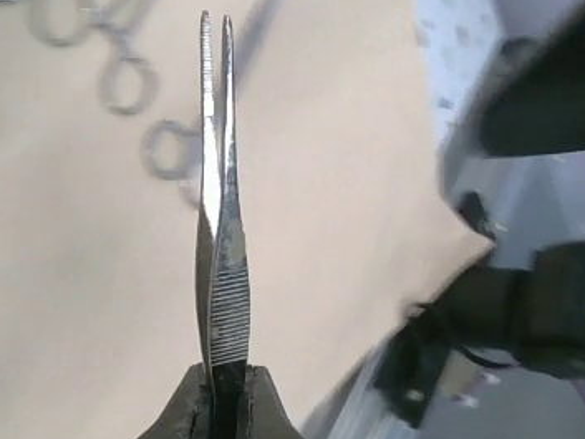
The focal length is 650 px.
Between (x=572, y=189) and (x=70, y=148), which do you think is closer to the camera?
(x=70, y=148)

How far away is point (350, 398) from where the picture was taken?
43.2cm

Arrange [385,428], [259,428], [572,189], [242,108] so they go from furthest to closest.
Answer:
[572,189] → [385,428] → [242,108] → [259,428]

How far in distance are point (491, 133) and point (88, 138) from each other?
182mm

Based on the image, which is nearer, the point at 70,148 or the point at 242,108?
the point at 70,148

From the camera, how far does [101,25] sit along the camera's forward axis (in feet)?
0.93

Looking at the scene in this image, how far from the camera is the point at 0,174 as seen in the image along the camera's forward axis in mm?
248

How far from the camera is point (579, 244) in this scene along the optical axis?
17.27 inches

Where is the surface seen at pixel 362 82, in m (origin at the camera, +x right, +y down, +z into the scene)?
(0.045, -0.090, 0.434)

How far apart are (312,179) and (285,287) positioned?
68mm

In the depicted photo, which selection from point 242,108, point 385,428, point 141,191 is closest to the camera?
point 141,191

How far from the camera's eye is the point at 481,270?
49.4 centimetres

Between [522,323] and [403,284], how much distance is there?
0.09m

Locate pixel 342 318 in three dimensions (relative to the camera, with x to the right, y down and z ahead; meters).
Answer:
(0.032, 0.065, 0.419)

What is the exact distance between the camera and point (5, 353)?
24.8 centimetres

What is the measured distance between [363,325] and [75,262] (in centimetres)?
22.4

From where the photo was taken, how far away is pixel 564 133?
15.8cm

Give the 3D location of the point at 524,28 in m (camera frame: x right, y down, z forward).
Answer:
(0.225, -0.184, 0.648)

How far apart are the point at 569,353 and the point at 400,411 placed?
0.12 meters

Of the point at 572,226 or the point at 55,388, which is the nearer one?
the point at 55,388

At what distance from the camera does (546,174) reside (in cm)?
69.3

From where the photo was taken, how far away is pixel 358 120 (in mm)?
431

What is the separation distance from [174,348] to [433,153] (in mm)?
281
